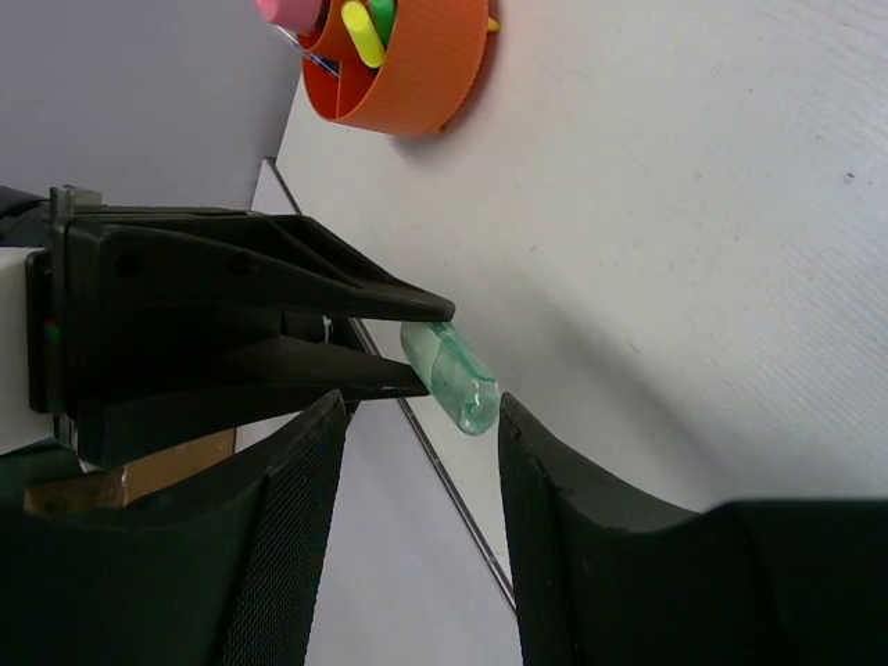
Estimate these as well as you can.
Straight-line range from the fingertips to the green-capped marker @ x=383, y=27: thirty centimetres.
